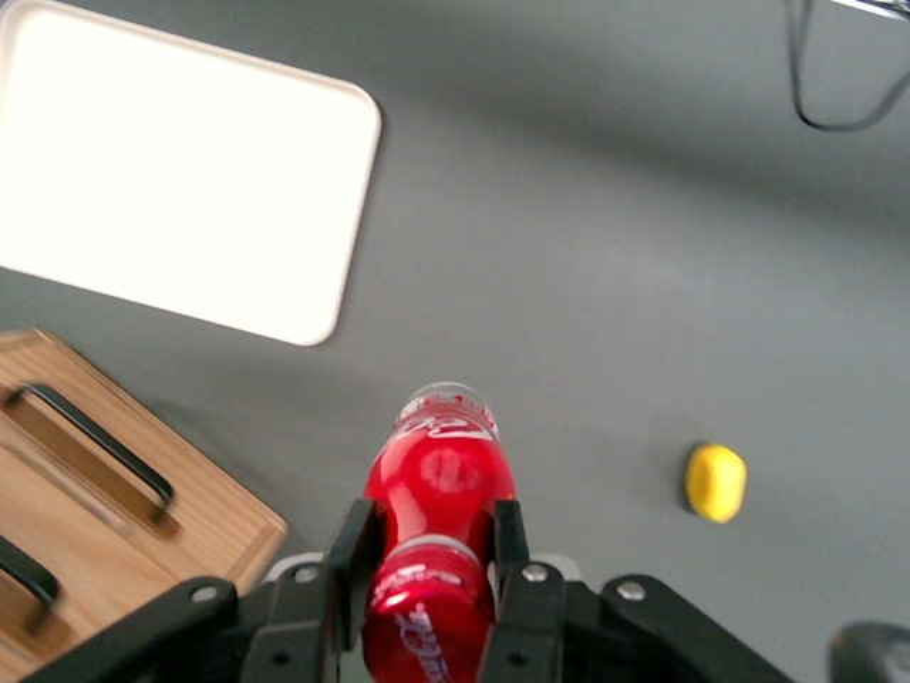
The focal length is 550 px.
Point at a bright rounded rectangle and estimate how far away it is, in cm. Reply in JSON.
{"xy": [171, 171], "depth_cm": 55.4}
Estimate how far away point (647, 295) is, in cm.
57.9
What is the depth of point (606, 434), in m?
0.601
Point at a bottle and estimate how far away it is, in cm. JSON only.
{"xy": [434, 534], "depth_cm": 12.5}
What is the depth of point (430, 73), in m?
0.543
